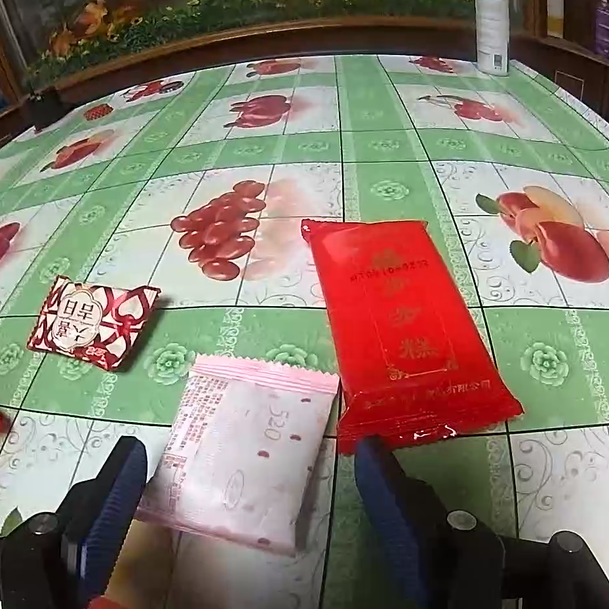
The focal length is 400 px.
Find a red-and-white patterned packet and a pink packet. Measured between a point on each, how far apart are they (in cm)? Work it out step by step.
Red-and-white patterned packet: pixel (90, 322), depth ≈ 17.4 cm
Pink packet: pixel (237, 457), depth ≈ 11.6 cm
Gap across the image ≈ 8.0 cm
Depth gap = 17.4 − 11.6 = 5.8 cm
Total distance = √(gap across the image² + depth gap²) = √(8.0² + 5.8²) = 9.9 cm
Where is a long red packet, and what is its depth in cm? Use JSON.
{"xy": [407, 332], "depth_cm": 13.5}
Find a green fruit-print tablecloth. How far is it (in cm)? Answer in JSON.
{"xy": [375, 109], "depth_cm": 30.5}
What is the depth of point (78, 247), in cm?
24.3
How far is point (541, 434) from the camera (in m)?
0.111
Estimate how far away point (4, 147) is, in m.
0.527
